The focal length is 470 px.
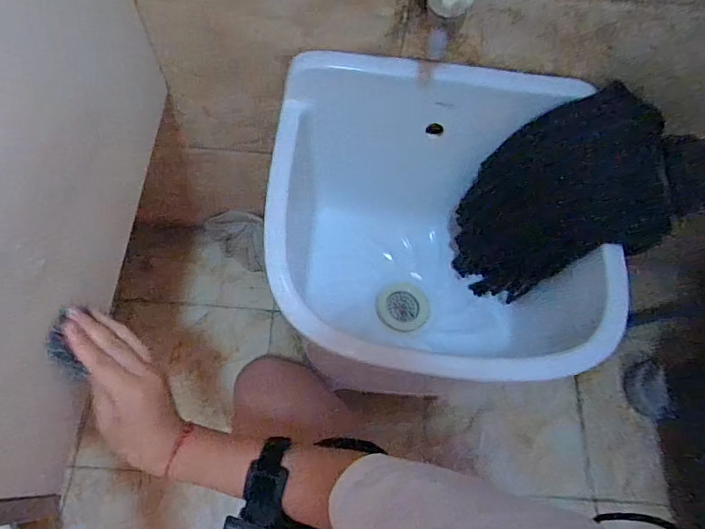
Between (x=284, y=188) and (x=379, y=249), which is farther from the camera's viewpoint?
(x=379, y=249)

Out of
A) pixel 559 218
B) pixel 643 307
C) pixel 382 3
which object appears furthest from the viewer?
pixel 643 307

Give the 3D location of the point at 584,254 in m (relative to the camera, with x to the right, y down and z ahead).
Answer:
(0.275, -0.012, 0.574)

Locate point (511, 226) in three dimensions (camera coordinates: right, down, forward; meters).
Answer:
(0.221, -0.053, 0.669)

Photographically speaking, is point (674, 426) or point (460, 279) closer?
point (460, 279)

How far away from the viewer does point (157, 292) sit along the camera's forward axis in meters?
0.884

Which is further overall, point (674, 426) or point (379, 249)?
point (674, 426)

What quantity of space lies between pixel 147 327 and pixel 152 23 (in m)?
0.528

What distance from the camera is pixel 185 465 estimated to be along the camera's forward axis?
1.376 ft

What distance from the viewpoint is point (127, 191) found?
0.528 m

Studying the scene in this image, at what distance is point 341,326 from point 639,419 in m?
0.604

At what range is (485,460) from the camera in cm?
81.6

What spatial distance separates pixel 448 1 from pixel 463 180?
11.62 inches

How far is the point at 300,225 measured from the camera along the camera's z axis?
67.9 cm

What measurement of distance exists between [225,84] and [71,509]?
69.6 cm

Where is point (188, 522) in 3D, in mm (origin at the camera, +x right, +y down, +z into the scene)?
(-265, 418, 757)

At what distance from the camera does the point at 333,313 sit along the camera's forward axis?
2.344 feet

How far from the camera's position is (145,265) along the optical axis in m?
0.886

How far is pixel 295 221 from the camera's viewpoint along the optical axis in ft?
2.205

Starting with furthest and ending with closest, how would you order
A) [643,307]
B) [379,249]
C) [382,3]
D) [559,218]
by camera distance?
[643,307] → [379,249] → [559,218] → [382,3]

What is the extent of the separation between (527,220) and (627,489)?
1.791ft

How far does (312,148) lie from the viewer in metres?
0.633

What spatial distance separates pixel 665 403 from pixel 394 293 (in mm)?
528
